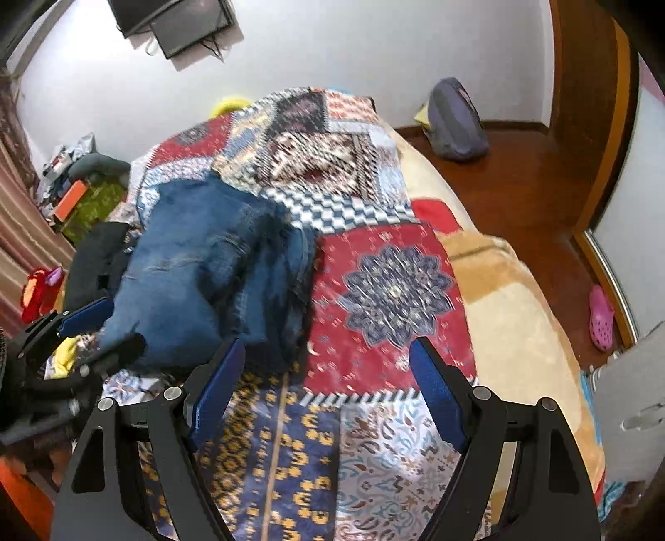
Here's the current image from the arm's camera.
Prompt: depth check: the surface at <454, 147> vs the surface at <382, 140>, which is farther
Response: surface at <454, 147>

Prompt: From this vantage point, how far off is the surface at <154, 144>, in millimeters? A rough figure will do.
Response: 1218

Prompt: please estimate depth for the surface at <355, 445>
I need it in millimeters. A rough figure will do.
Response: 174

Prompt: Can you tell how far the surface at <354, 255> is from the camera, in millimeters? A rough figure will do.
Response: 296

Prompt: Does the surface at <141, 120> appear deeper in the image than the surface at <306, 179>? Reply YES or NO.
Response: YES

